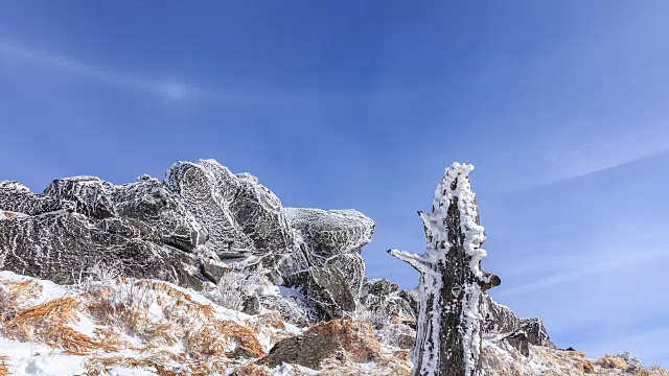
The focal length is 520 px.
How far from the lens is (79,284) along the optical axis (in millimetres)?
8602

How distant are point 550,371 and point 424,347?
6692 mm

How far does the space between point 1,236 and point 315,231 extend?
1157cm

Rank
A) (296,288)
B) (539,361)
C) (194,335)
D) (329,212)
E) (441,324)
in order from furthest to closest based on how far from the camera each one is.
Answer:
(329,212) → (296,288) → (539,361) → (194,335) → (441,324)

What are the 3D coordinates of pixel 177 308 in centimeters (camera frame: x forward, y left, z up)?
(876, 267, -205)

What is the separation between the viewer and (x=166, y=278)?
11.7 meters

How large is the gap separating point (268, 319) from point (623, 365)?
1022 centimetres

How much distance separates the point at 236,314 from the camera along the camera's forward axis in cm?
983

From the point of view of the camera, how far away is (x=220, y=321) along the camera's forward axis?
866cm

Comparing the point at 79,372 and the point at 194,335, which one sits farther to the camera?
the point at 194,335

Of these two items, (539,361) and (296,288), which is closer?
(539,361)

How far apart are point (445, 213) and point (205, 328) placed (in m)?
4.30

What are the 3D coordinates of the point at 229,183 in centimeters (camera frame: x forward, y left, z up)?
(1908, 388, 17)

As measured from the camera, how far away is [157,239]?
43.6 ft

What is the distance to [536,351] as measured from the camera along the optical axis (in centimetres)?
1299

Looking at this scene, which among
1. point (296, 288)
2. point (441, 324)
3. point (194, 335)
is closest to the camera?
point (441, 324)

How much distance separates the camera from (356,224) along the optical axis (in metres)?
20.8

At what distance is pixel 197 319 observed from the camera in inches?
338

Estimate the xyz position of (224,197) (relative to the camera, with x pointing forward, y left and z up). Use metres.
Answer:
(18.77, 4.00, -0.36)

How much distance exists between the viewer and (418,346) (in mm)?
5949

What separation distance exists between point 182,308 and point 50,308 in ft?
7.01

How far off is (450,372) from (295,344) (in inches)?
113
